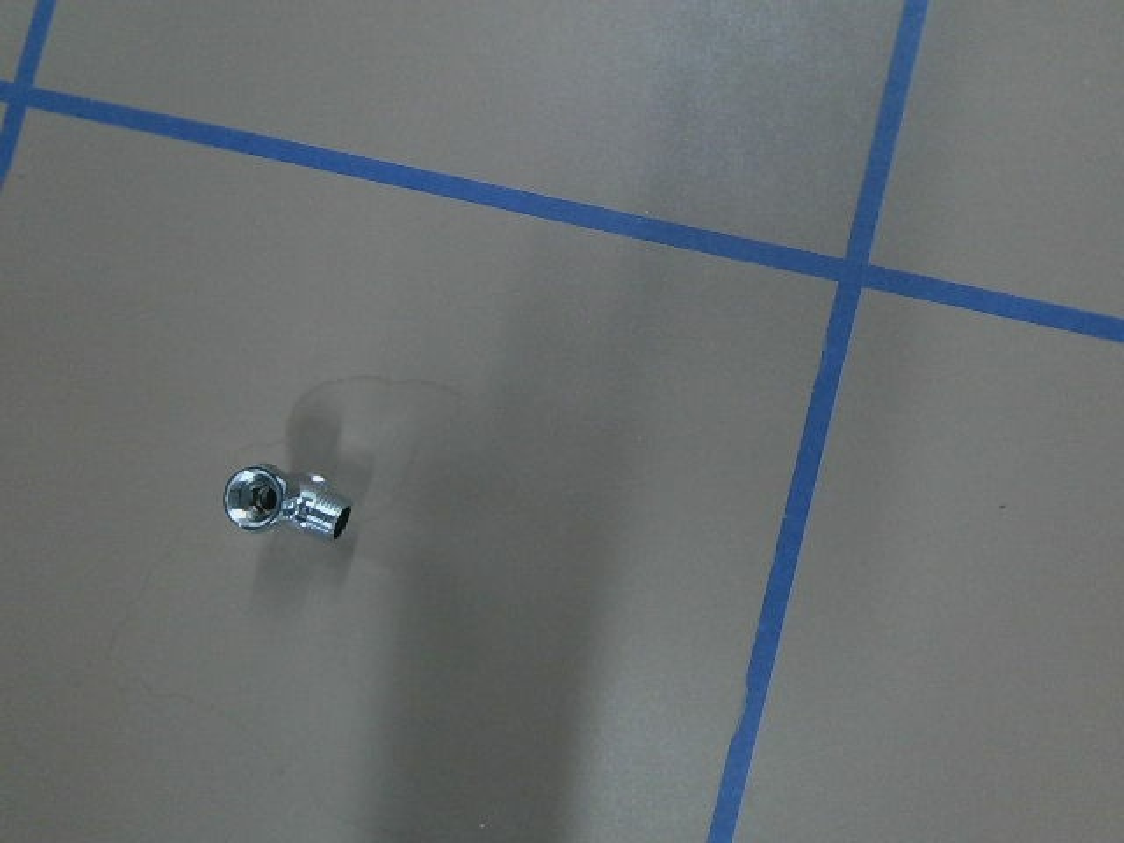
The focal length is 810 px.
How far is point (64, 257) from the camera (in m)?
0.382
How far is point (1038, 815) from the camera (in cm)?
33.4
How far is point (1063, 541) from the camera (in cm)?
33.9
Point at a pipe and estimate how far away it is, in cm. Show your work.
Location: (285, 506)
Endpoints: (223, 495), (349, 506)
Span in pixels = √((349 - 223)² + (506 - 495)²) = 126 px
Actual span ≈ 4.8 cm
Depth = focal length × actual span / span in pixels = 810 × 4.8 / 126 = 30.9 cm
